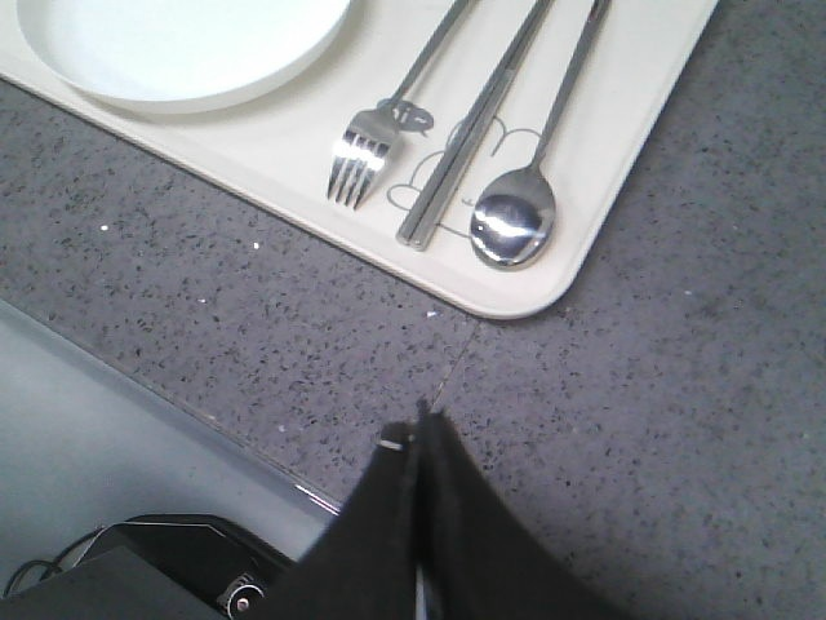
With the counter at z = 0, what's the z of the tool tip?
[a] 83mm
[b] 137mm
b
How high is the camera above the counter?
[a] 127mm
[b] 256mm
b
